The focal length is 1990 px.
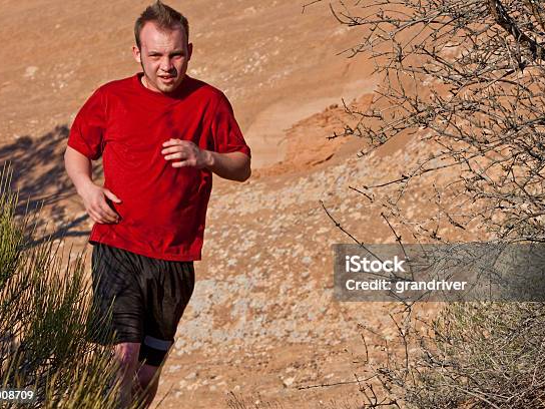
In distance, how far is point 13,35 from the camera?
47113 mm

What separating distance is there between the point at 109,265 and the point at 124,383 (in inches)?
23.5

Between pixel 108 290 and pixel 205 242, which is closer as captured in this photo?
pixel 108 290

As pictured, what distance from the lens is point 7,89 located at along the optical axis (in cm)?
4314

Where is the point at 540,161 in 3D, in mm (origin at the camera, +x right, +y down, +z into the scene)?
(1304, -207, 9668)

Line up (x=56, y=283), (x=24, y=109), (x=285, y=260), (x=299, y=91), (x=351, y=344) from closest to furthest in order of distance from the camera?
(x=56, y=283), (x=351, y=344), (x=285, y=260), (x=299, y=91), (x=24, y=109)

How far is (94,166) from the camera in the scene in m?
35.2

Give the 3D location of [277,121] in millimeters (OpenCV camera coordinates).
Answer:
(72, -1323, 31828)

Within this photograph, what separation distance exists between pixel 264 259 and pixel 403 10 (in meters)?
11.2

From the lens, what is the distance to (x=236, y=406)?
665 inches

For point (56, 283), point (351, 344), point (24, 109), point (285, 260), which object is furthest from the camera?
point (24, 109)

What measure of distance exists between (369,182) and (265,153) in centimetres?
511

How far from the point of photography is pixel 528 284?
37.2 feet

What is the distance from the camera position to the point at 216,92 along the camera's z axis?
9.06 meters

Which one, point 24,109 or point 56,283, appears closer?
point 56,283

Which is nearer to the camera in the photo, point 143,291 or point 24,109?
point 143,291

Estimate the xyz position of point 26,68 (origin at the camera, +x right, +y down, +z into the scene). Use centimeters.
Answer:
(-549, -303, 4436)

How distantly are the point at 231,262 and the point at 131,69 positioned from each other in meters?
16.4

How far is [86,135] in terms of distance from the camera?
8.98 meters

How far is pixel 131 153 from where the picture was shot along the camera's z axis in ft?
28.3

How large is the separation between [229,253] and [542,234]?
15338mm

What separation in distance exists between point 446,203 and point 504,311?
35.0ft

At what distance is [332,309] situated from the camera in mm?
21779
